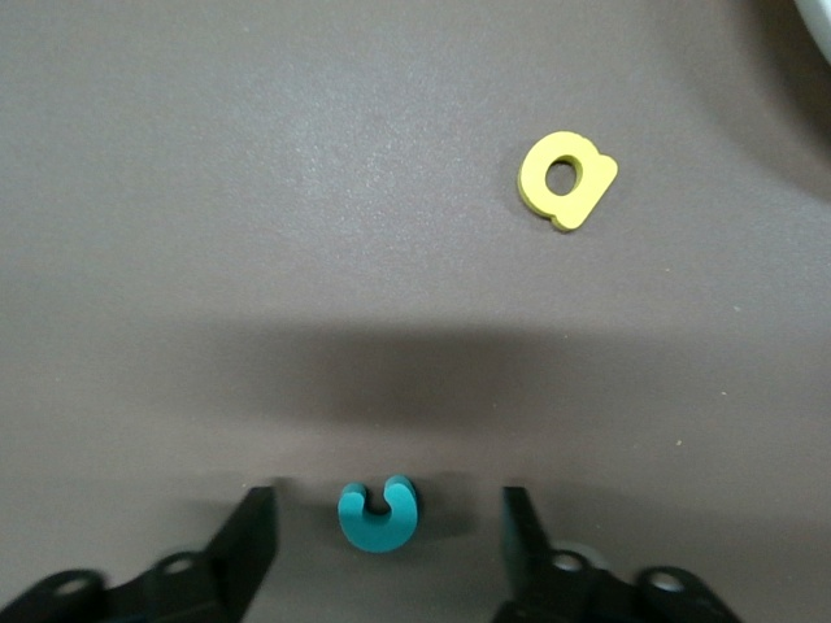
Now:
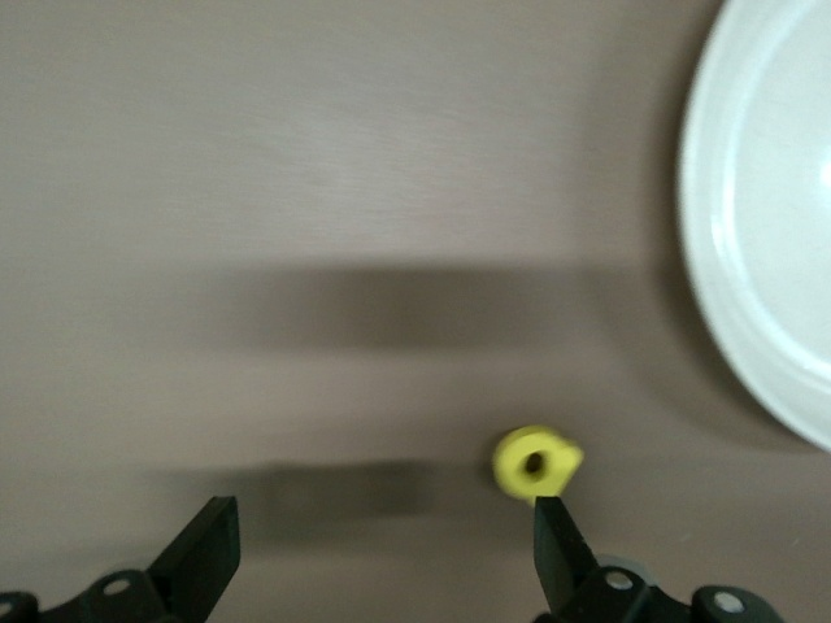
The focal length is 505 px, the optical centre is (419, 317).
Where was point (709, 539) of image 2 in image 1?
[764, 324]
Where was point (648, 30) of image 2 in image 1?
out of view
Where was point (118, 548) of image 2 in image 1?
[41, 243]
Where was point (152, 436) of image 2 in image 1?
[99, 100]
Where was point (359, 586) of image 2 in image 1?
[326, 330]
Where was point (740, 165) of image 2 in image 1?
out of view
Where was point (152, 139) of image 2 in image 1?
out of view
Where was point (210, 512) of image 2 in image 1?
on the gripper
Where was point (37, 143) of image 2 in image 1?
out of view
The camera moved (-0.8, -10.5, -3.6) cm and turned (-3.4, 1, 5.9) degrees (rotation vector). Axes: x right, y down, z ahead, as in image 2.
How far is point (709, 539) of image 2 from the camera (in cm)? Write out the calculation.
Same point in image 1: (764, 324)
Lens distortion: small
Without the rotation = (764, 324) rotated by (3.4, -1, -5.9) degrees = (750, 259)
Parallax in y = 259 - 539 = -280 px
Pixels from centre = 259 - 317 = -58 px
Depth = (focal length * move down - pixels from centre * move ahead) / parallax = (505 * (-10.5) - (-58) * (-3.6)) / (-280) = (-5302.5 - 208.8) / (-280) = -5511.3 / (-280) = 19.7 cm
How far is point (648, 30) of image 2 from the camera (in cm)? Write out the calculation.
Same point in image 1: out of view, so can't triangulate
Estimated depth ≈ 16.2 cm
